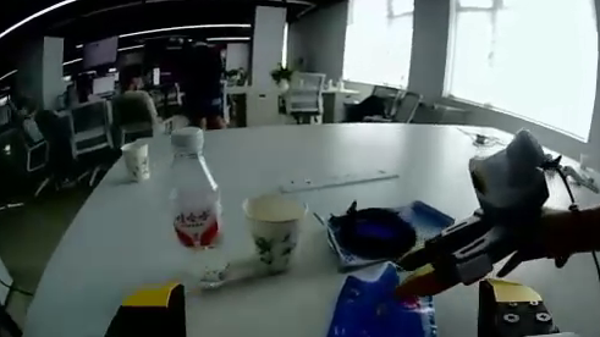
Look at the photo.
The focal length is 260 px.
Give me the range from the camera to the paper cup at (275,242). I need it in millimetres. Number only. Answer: 275
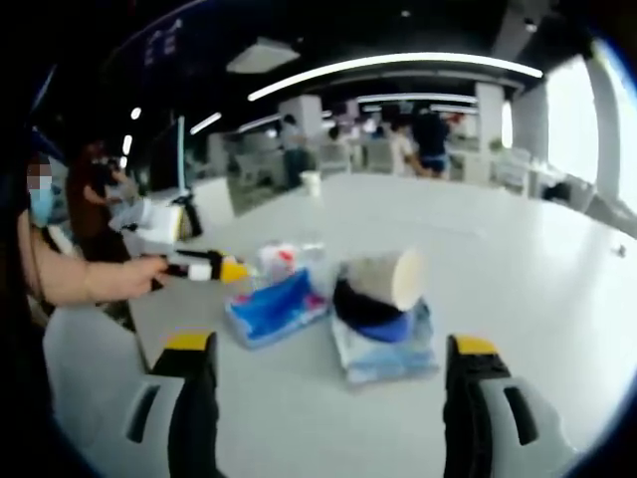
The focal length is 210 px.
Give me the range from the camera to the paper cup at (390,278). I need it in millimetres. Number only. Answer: 213
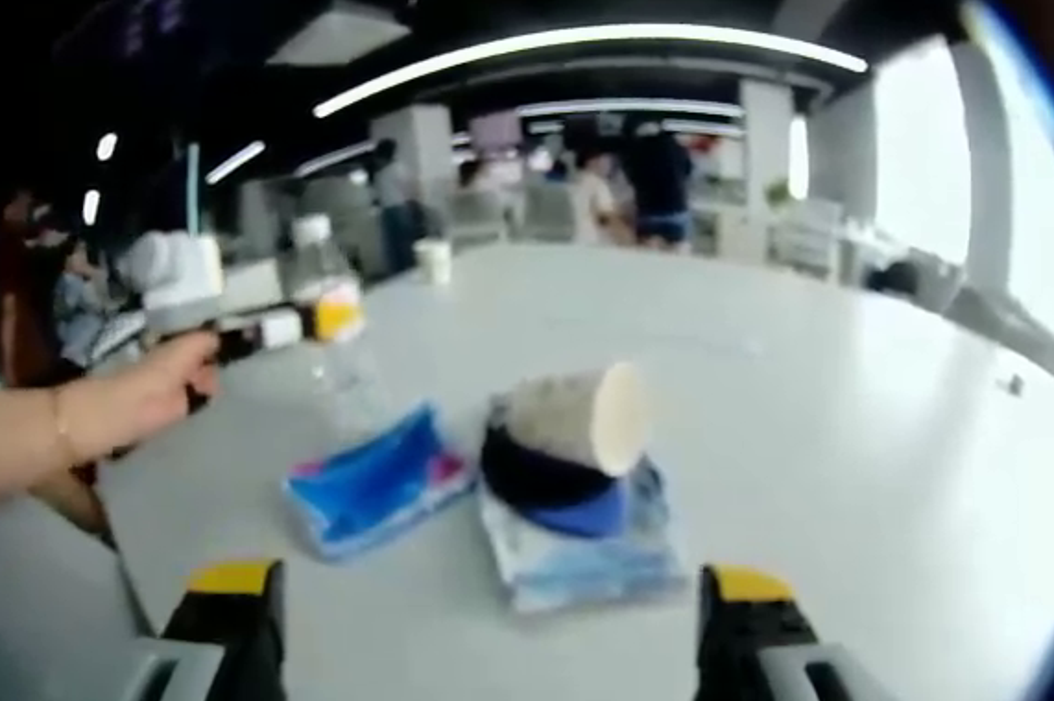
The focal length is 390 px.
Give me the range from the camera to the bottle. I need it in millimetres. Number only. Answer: 308
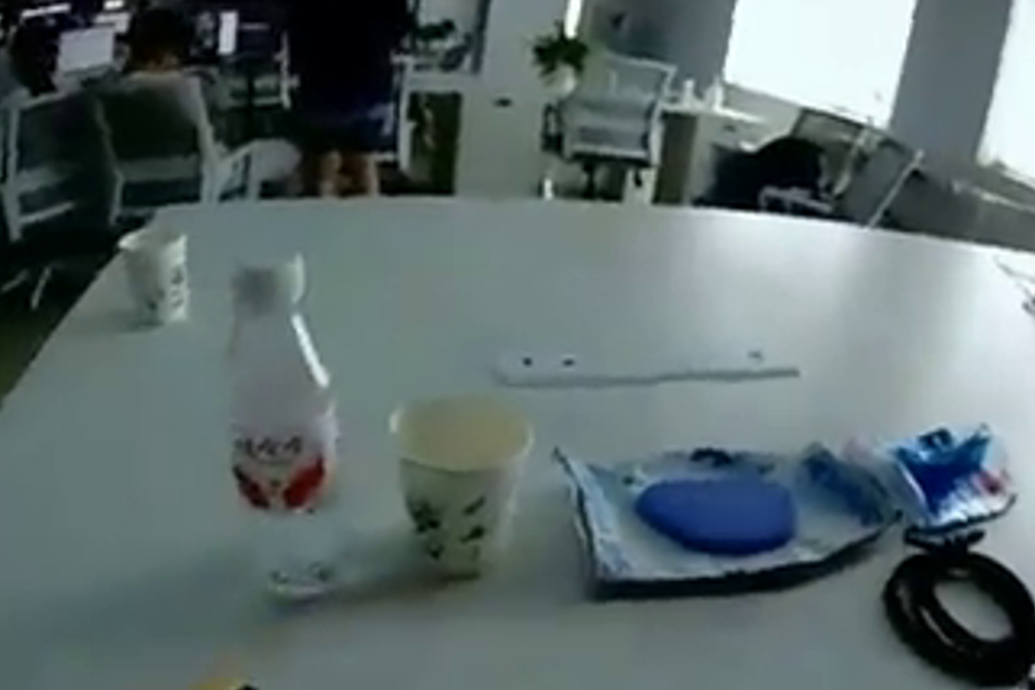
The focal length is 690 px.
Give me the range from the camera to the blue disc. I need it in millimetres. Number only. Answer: 420
